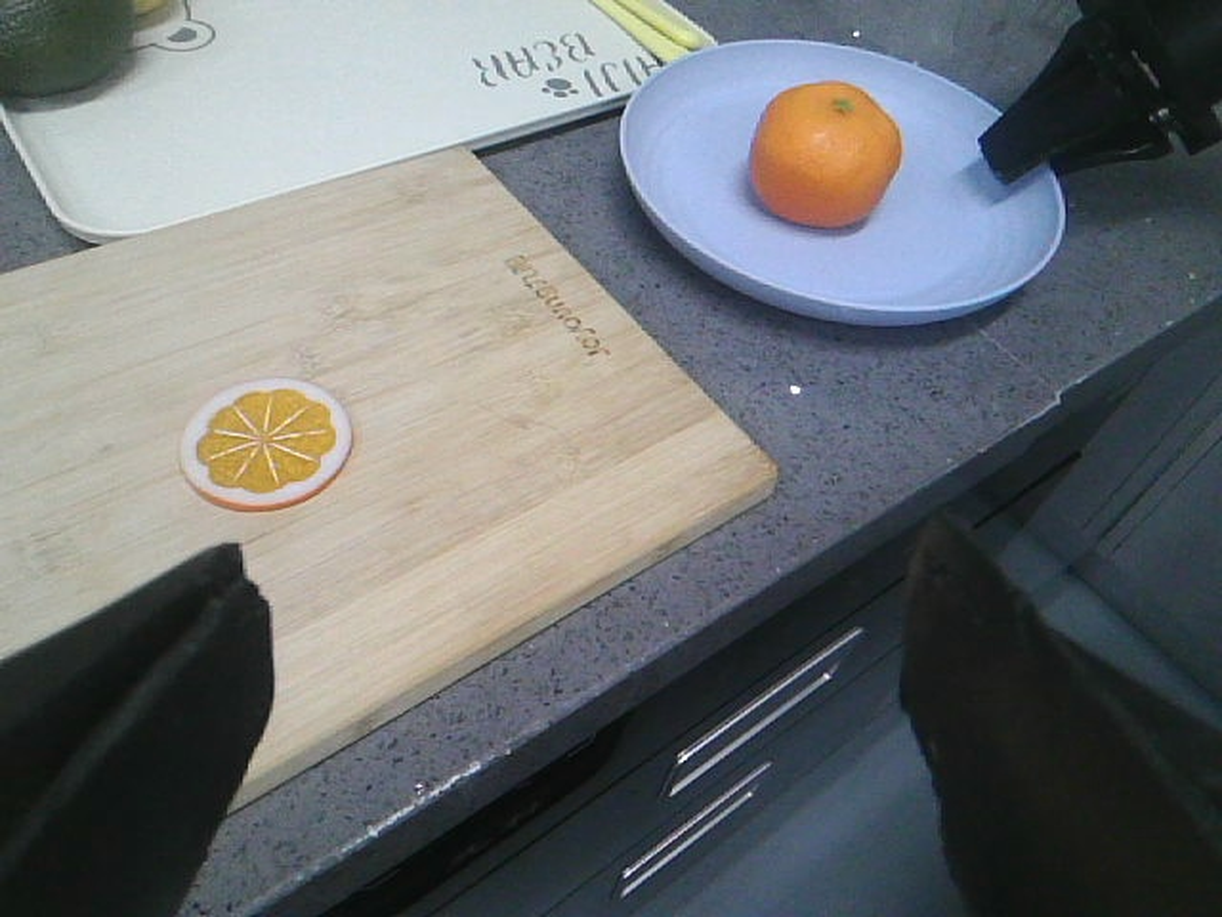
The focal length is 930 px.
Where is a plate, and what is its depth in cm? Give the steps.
Location: (951, 239)
Endpoints: (620, 135), (1060, 232)
Size in pixels = √((1060 − 620)² + (232 − 135)²) = 451 px
Actual size ≈ 22.2 cm
Distance = focal length × actual size ÷ size in pixels = 930 × 22.2 ÷ 451 = 45.8 cm
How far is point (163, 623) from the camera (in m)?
0.081
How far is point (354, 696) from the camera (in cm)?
28.4
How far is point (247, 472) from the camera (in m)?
0.324
